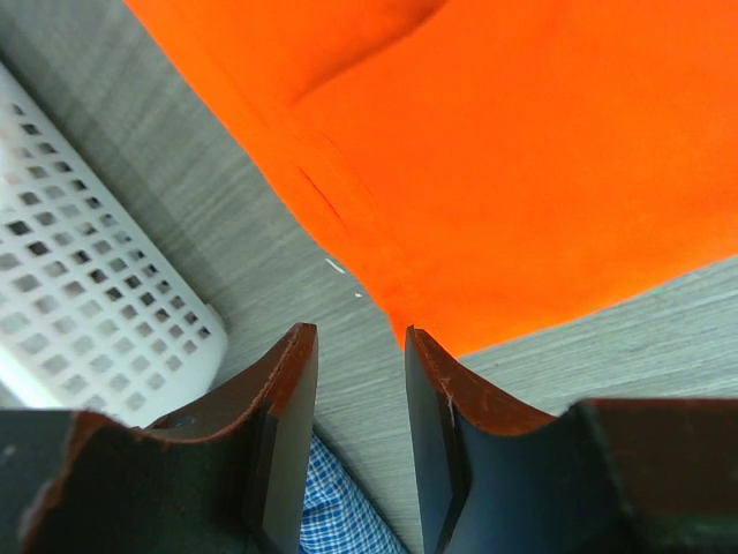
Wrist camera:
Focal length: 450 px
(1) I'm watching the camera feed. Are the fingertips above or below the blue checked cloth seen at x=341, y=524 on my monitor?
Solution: Above
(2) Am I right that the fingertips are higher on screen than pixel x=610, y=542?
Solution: Yes
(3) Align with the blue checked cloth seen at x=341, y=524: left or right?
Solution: Left
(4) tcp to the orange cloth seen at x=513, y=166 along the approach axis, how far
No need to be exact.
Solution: 0.05 m
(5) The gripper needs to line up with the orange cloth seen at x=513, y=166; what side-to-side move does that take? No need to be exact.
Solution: 0.05 m to the right
